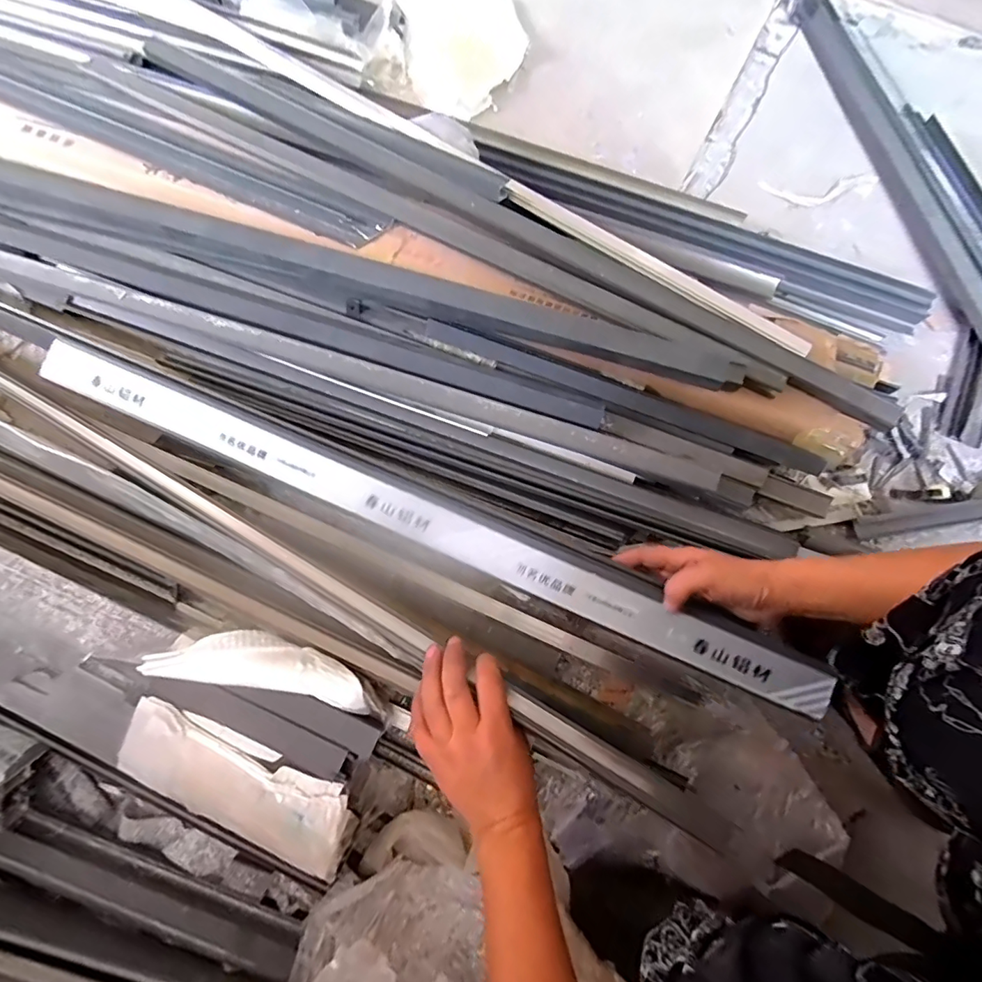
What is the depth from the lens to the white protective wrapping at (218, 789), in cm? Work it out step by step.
Edge pixels: (125, 732), (342, 840)
True span across the line of sight: about 21.3 cm
Span in pixels = sqrt((342 - 125)^2 + (840 - 732)^2) = 242 px
Focal length: about 500 px
Depth = focal length * true span / span in pixels = 500 * 21.3 / 242 = 44.0 cm
